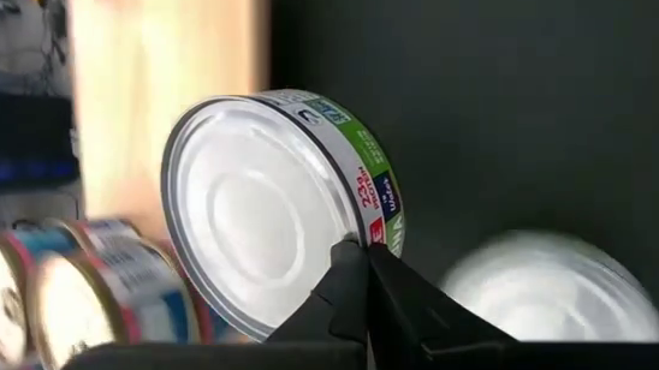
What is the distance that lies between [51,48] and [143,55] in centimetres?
236.3

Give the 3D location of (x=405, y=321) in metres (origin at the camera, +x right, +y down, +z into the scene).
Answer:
(0.013, 0.023, 0.064)

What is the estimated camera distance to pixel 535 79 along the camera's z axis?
7.21 inches

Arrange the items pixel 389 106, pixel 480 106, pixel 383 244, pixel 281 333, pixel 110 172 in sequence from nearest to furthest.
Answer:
1. pixel 281 333
2. pixel 383 244
3. pixel 480 106
4. pixel 389 106
5. pixel 110 172

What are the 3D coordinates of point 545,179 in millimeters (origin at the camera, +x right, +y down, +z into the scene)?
(102, -2, 184)

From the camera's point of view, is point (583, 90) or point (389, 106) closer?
point (583, 90)

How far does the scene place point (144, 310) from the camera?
179 millimetres

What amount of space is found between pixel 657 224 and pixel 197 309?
0.706 ft

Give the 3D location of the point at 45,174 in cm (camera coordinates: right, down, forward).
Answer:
(-146.3, -5.1, 198.0)

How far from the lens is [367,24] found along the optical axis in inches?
8.93

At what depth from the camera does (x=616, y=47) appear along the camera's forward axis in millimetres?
166

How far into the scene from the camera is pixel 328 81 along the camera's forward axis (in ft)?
0.801

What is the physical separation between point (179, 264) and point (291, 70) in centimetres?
14.0

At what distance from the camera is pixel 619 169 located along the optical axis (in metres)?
0.168

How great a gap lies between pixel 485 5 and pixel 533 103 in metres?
0.054

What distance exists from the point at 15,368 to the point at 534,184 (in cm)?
31.4

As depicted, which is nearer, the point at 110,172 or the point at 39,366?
the point at 39,366

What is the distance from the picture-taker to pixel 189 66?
24.4 cm

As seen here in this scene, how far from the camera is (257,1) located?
0.687ft

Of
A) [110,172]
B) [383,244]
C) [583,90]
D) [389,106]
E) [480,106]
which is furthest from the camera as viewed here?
[110,172]

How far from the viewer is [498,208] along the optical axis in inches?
7.74

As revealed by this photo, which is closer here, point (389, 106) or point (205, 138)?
point (205, 138)

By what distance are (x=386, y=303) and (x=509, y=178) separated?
143 mm
